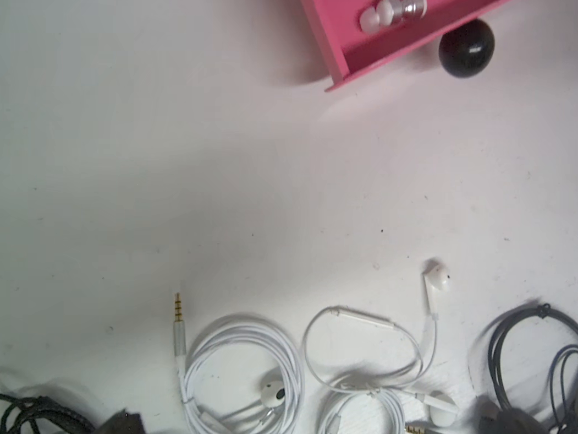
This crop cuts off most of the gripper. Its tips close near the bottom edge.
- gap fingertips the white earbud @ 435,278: 15 centimeters.
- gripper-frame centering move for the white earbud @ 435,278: 7 centimeters right and 5 centimeters down.
